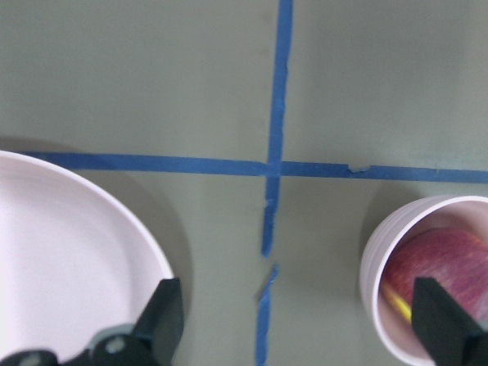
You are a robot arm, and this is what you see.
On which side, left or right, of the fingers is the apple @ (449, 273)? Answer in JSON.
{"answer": "right"}
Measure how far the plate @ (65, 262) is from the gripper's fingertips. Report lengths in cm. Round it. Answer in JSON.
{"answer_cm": 15}
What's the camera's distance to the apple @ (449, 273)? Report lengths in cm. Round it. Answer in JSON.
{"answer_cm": 24}
